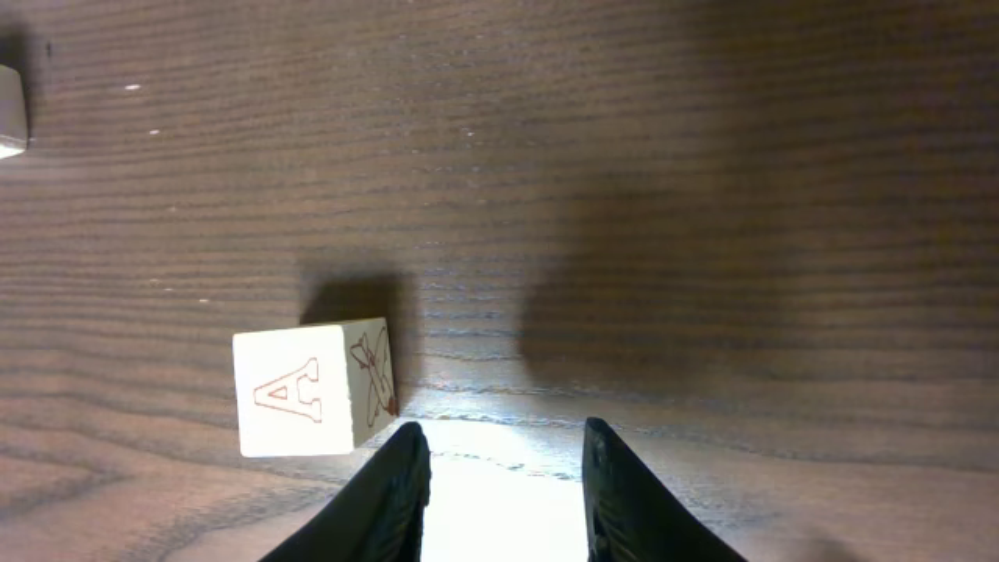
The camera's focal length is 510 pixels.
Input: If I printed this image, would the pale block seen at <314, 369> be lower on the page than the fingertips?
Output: No.
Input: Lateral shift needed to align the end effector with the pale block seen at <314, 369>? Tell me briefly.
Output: 4.2 centimeters left, roughly.
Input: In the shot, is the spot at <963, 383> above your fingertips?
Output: Yes.
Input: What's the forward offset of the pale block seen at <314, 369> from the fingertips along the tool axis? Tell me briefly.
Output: Approx. 2.7 centimeters.
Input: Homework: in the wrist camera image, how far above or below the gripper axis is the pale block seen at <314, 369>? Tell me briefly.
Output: 0.3 centimeters up in the wrist view.
